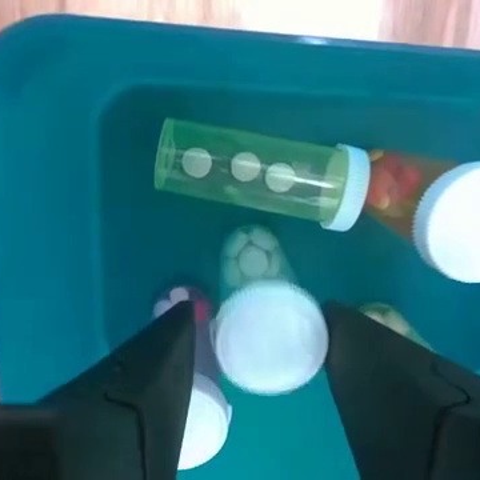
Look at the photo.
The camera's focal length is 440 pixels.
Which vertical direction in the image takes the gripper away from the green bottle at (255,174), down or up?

down

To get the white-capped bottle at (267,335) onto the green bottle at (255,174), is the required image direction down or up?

up

